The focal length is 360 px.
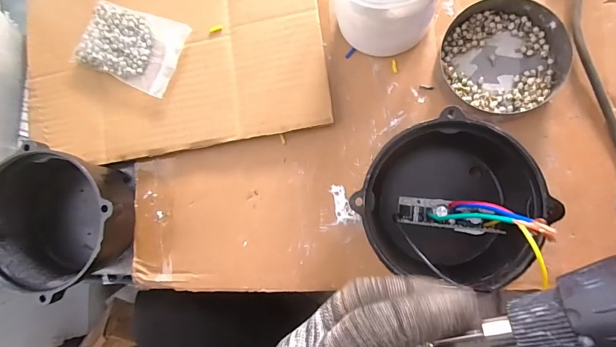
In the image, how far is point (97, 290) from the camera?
32.27 inches

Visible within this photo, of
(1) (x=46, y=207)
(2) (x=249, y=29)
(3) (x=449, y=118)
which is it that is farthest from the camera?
(1) (x=46, y=207)

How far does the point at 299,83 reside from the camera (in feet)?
1.187

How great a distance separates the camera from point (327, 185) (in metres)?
0.358

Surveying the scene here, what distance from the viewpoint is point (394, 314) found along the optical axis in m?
0.161

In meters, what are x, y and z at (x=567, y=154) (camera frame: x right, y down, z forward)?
(0.231, -0.017, 0.322)

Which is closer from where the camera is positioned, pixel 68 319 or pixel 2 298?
pixel 2 298

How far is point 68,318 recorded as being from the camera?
724 mm

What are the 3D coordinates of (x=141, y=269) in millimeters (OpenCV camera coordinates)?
(-172, 99, 378)

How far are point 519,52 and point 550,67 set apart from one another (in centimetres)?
3.0

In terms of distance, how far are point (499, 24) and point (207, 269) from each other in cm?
36.5

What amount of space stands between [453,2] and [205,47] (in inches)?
9.92

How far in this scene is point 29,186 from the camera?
0.393m

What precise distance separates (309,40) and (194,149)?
164mm

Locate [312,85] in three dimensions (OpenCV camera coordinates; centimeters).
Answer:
(0.5, -8.7, 35.9)

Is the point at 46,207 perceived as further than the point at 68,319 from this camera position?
No

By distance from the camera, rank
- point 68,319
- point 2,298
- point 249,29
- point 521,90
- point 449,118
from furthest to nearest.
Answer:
point 68,319 → point 2,298 → point 249,29 → point 521,90 → point 449,118

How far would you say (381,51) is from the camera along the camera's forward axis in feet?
1.143

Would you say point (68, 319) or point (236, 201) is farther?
point (68, 319)

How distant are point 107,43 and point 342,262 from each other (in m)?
0.333

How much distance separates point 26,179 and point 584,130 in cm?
54.9

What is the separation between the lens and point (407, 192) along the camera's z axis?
1.085 feet

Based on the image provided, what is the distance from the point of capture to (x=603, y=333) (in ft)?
0.405
